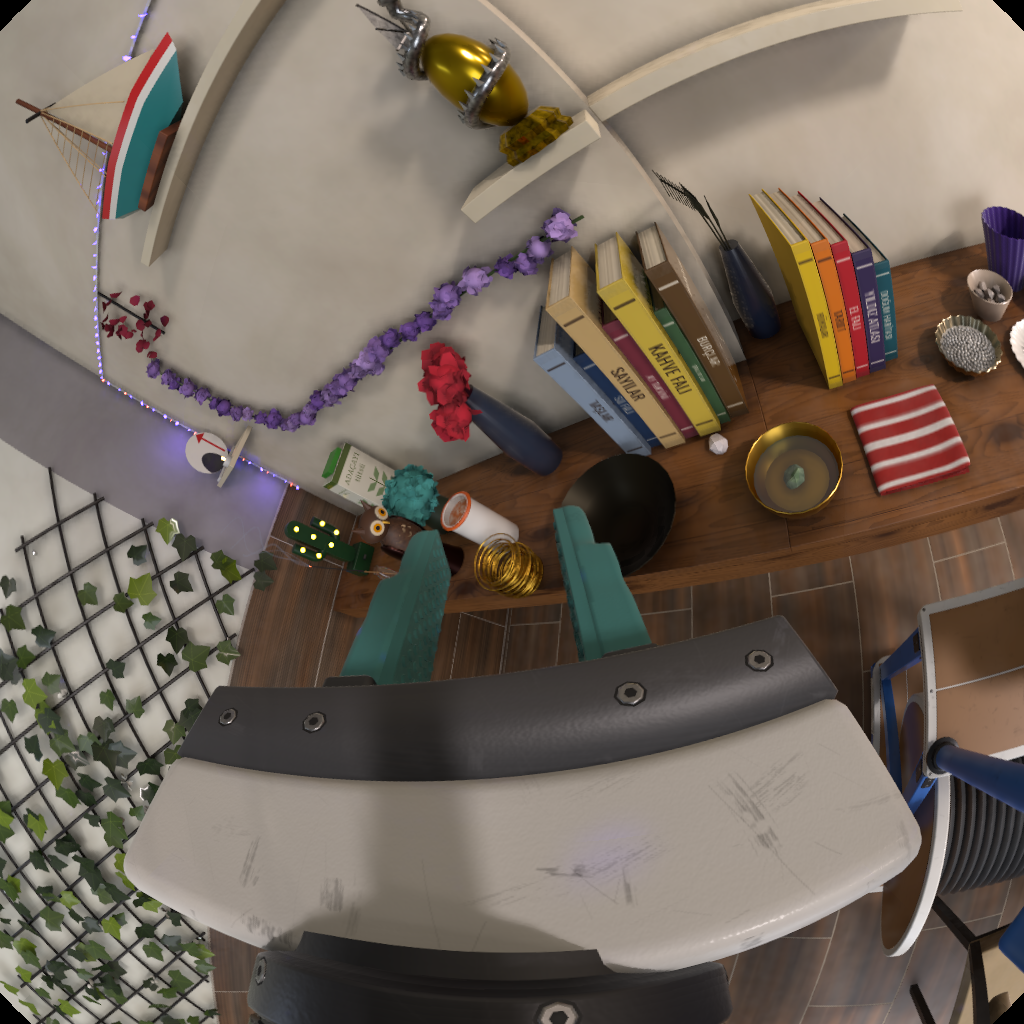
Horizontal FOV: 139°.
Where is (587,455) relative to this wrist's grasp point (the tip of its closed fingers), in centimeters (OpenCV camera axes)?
(16.1, -12.8, 71.0)

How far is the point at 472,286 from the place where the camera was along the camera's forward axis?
0.588m

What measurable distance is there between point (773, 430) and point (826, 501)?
144mm

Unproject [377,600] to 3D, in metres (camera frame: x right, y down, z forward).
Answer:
(-0.038, 0.025, 0.113)

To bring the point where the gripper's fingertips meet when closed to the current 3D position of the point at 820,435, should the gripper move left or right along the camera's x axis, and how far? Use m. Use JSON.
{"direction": "right", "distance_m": 0.452}

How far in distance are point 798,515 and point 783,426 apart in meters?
0.144

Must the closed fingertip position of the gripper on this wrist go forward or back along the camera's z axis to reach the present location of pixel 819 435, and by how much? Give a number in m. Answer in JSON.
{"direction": "forward", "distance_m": 0.345}

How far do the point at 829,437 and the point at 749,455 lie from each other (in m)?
0.128

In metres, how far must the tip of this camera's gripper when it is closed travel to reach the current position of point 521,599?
0.758

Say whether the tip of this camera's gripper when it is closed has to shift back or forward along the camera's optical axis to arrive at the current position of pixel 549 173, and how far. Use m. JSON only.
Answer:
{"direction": "forward", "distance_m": 0.290}

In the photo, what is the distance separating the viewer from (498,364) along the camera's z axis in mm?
798

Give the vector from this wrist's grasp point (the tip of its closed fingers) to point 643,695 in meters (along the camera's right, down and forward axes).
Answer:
(0.023, 0.015, -0.098)

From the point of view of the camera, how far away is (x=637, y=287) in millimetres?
483

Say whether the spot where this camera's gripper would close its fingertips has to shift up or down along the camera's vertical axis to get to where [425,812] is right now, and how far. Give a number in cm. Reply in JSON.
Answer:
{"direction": "down", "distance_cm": 2.6}

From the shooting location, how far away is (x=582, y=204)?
1.575ft

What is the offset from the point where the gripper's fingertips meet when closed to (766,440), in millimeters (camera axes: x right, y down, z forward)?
(391, -120, 405)

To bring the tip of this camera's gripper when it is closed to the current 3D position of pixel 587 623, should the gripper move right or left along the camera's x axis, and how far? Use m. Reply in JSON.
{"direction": "right", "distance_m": 0.021}

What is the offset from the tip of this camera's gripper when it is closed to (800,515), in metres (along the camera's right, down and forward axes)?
(0.394, -0.006, 0.328)

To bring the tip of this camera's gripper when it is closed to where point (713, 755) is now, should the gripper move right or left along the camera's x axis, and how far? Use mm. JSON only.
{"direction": "right", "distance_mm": 29}

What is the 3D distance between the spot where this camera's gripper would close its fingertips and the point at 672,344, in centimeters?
51.3
